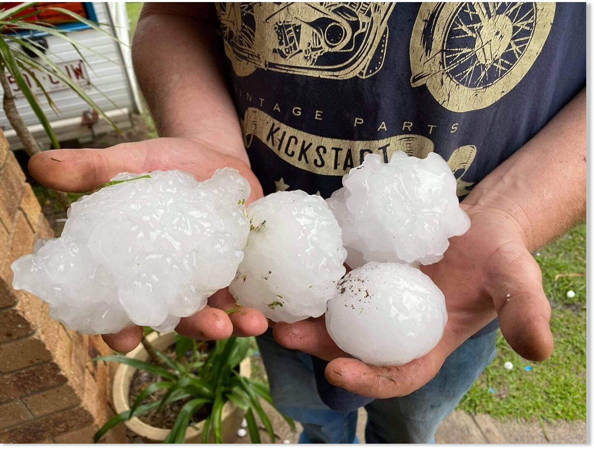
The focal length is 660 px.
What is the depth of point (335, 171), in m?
0.965
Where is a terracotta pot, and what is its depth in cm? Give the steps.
Location: (158, 433)
Edge pixels: (115, 377), (239, 426)
Size in pixels = √((239 - 115)² + (426 - 377)²) = 133 px
True size ≈ 27.0 cm
Depth = focal length × true size / size in pixels = 660 × 27.0 / 133 = 134.0 cm
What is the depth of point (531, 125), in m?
0.952
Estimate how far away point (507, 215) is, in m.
0.892
